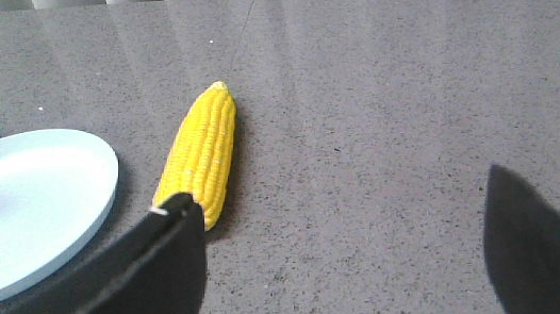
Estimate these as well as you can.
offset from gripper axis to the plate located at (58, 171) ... 25 cm to the left, 16 cm down
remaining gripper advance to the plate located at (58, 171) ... 31 cm
